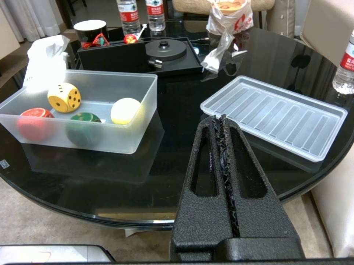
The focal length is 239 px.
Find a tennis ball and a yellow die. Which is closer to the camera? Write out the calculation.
Tennis ball: pixel (126, 111), depth ≈ 44.0 cm
Yellow die: pixel (64, 97), depth ≈ 49.6 cm
Compare the depths: 44.0 < 49.6
Closer: tennis ball
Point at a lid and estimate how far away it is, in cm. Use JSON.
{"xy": [275, 116], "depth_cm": 51.1}
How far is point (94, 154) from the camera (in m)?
0.436
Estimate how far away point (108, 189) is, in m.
0.381
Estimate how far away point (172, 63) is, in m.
0.700
